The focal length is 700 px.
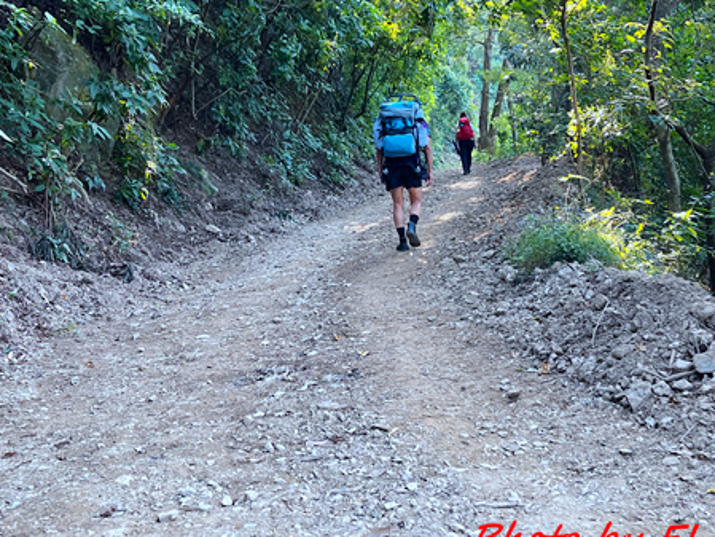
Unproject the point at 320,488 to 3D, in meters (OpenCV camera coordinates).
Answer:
(-0.17, 1.05, 3.47)

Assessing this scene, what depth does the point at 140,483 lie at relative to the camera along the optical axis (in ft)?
11.9

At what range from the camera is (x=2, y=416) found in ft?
15.0

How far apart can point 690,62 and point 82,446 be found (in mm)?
8418

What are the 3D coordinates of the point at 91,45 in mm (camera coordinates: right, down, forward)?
(-3749, -3161, 9785)

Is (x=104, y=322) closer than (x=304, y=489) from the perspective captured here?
No

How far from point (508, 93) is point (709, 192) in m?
14.9

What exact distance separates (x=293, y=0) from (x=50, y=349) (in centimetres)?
955

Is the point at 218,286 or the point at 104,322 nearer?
the point at 104,322

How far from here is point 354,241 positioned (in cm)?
1032

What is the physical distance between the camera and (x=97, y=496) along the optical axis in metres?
3.51

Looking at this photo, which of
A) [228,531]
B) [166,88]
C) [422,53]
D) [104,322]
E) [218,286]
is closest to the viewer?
[228,531]

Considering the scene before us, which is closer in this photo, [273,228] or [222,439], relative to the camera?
[222,439]

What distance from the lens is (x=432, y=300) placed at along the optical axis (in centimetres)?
673

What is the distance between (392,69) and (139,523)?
767 inches

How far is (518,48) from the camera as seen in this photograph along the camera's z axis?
1651cm

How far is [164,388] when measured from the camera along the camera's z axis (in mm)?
5037

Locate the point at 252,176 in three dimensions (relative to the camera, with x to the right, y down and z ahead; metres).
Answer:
(-2.06, -1.84, 13.73)

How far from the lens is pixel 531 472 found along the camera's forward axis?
3.56 meters

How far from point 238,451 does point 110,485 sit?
0.66 m

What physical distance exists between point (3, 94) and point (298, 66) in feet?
32.2

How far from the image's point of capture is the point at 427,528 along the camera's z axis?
3.05 m

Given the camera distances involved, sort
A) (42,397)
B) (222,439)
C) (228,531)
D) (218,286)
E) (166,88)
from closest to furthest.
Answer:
(228,531) < (222,439) < (42,397) < (218,286) < (166,88)
